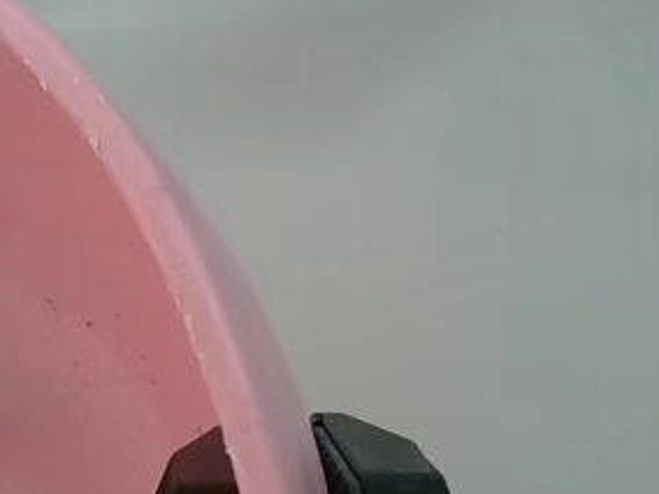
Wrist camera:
the surface at x=502, y=260 z distance from camera (meters): 0.165
viewer distance to the surface at x=209, y=344 (meters): 0.062
the surface at x=404, y=66 / the surface at x=26, y=22 distance (meters): 0.133
3D dist the surface at x=52, y=448 to the surface at x=305, y=40 (meters): 0.114
the surface at x=305, y=40 or the surface at x=26, y=22 in front: surface at x=26, y=22
closest between the surface at x=377, y=103 and the surface at x=52, y=448: surface at x=52, y=448
depth reading for the surface at x=404, y=66 (meters): 0.196
the surface at x=502, y=260 to the surface at x=377, y=103 dist (meters): 0.045
